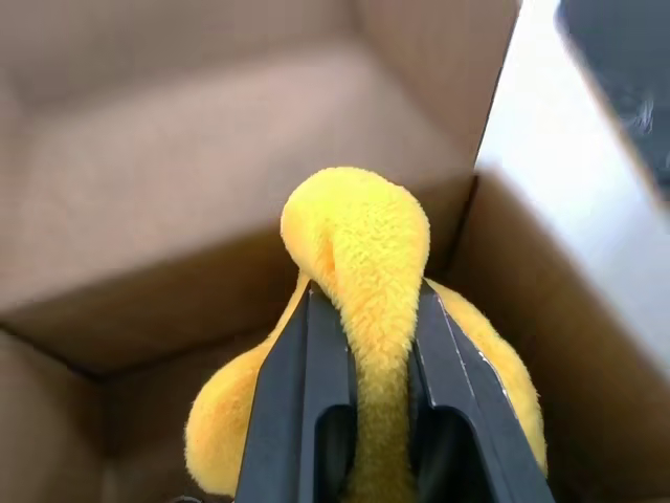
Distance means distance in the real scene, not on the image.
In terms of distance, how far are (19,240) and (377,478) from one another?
0.619 feet

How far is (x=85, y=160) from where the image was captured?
0.207 m

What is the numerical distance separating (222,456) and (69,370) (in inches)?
5.22

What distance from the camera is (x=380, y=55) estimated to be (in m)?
0.246

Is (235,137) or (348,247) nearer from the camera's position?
(348,247)

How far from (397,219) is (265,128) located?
0.512ft

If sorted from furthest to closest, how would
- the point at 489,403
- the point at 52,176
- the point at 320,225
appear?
the point at 52,176, the point at 320,225, the point at 489,403

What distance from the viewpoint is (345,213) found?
80 millimetres

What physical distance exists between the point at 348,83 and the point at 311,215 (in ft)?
0.568

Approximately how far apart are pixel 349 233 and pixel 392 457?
0.039 m

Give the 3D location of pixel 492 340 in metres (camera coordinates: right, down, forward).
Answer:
(0.033, 0.018, 0.084)

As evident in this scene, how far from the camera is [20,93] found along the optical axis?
0.235 metres

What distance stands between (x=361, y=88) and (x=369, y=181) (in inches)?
6.33

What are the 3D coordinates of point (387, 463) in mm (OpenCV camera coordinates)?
(9, 34, 66)

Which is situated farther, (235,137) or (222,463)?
(235,137)

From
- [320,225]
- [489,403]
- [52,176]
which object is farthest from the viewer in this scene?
[52,176]

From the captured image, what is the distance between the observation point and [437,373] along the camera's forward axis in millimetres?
62

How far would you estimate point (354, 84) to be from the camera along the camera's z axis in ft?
0.760

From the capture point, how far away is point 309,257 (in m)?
0.081

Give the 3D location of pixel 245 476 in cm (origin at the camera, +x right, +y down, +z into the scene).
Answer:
(-1.2, 3.0, 5.5)

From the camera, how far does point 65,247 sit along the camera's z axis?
17.6 cm

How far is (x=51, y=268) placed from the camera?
0.172 m

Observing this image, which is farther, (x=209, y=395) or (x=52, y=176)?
(x=52, y=176)
